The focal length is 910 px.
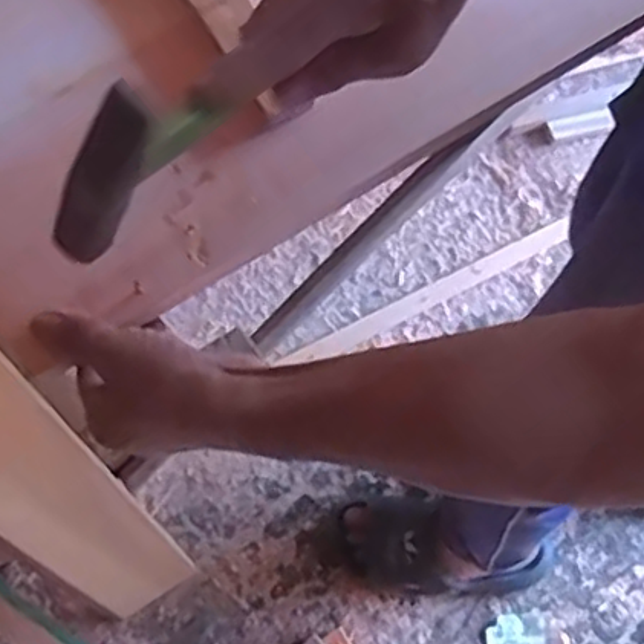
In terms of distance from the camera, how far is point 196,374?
47.3 cm

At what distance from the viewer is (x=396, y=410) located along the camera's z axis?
0.402m

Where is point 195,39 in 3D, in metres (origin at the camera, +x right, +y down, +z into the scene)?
(-0.074, -0.171, 0.563)

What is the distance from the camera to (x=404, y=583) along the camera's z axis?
113.3 cm

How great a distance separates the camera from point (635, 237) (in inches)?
20.76

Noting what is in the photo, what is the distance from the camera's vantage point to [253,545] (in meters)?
1.183

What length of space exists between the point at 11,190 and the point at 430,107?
0.253m

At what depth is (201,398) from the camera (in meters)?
0.467

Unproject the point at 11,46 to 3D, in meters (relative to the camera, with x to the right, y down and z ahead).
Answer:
(-0.184, -0.165, 0.574)

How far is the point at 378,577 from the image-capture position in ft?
3.750

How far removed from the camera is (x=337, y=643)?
1116mm

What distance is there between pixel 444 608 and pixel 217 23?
83.3 cm

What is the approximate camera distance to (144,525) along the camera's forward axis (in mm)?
1066

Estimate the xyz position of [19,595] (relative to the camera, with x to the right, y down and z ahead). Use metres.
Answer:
(-0.364, 0.335, 1.151)

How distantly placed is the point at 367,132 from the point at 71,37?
188 millimetres
